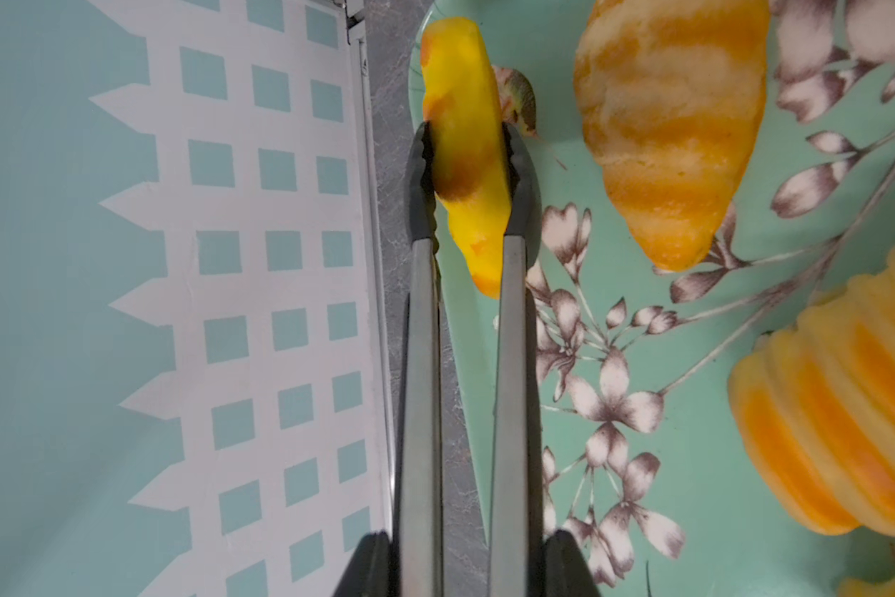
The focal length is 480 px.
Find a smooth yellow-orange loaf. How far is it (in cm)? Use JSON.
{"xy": [673, 42], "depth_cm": 15.5}
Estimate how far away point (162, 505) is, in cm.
32.9
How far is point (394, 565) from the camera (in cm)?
8.3
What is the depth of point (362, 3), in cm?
37.9
